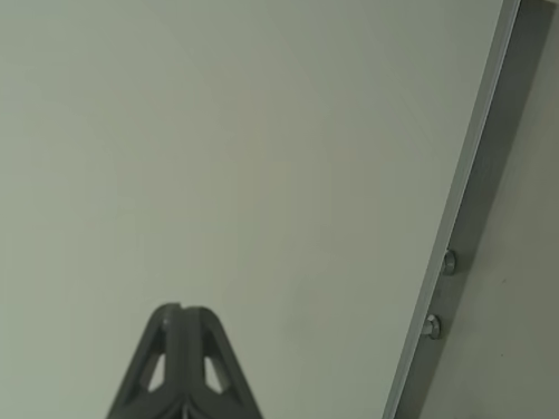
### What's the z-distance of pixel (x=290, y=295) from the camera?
75.1 centimetres

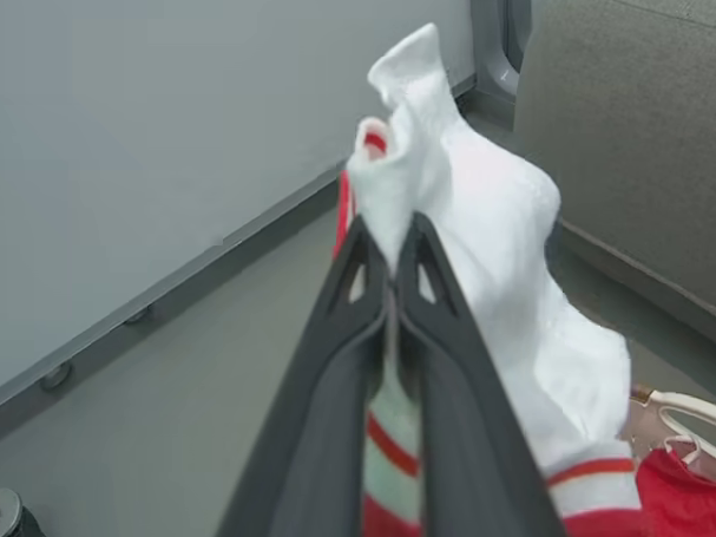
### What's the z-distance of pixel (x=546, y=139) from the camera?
49.2 centimetres

